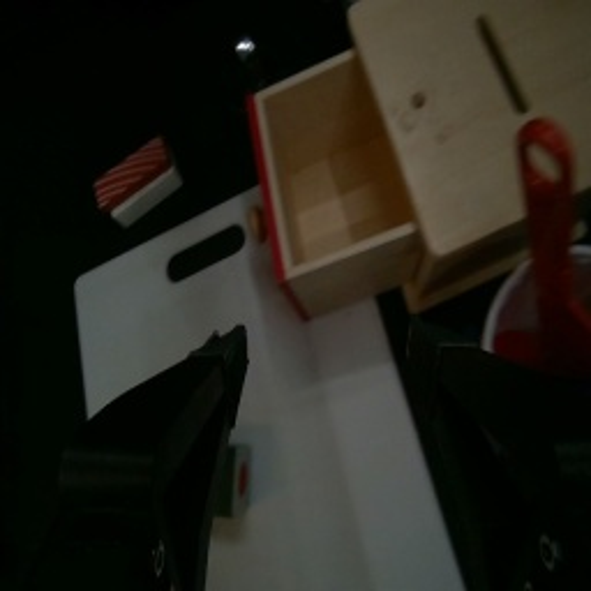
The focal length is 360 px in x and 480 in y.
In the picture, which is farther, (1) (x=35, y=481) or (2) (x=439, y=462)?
(1) (x=35, y=481)

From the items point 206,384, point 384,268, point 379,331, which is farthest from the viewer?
point 379,331

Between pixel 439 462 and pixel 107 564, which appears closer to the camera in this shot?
pixel 107 564

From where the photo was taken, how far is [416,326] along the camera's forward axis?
5.31 inches

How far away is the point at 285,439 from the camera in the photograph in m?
0.290

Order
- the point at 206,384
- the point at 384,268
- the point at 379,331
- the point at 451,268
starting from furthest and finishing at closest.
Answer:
the point at 379,331 > the point at 384,268 > the point at 451,268 > the point at 206,384

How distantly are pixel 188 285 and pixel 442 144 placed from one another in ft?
0.747

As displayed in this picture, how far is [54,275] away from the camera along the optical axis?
1.163 ft

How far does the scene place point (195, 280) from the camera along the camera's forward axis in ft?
1.081

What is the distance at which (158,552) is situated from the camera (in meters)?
0.075

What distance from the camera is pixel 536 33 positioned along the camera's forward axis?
0.692 feet

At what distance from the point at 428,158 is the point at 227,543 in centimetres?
25.4

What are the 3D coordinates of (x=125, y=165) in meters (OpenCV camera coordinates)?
(-0.166, -0.095, 0.347)

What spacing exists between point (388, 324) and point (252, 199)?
0.492 feet

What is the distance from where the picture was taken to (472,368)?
0.099m

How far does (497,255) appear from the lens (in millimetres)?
241

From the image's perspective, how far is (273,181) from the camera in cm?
24.5

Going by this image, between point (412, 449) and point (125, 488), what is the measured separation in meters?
0.243

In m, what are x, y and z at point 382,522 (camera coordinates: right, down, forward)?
(0.063, 0.126, 0.267)

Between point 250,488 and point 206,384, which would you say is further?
point 250,488

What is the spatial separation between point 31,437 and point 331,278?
0.293 metres

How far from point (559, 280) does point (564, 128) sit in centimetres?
7.0

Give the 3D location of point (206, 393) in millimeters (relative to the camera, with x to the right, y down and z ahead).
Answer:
(-26, 20, 101)
